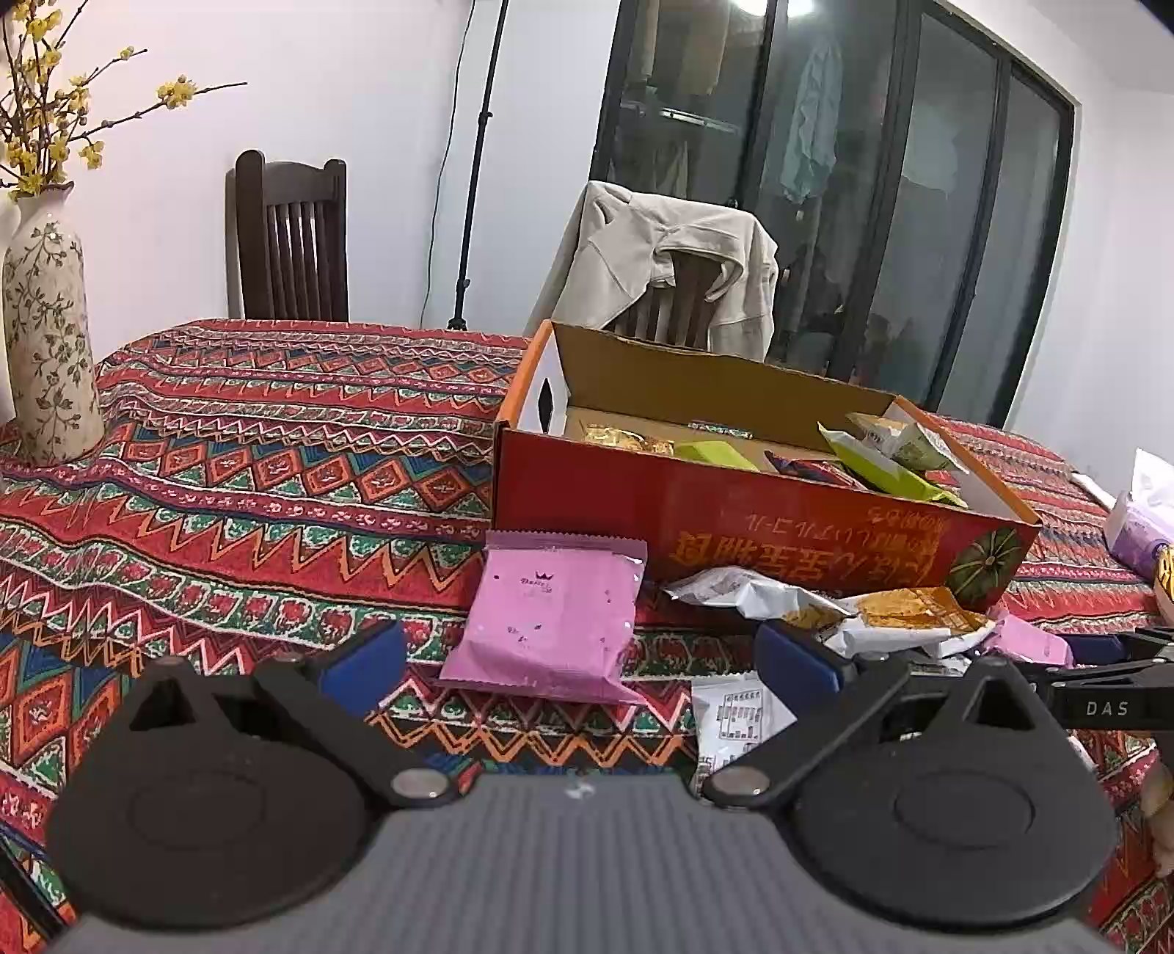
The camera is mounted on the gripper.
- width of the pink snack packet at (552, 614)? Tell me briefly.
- The pink snack packet at (552, 614): about 6.4 cm.
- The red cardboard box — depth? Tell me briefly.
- About 25.7 cm.
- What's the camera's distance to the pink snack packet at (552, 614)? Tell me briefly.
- Depth: 21.0 cm.
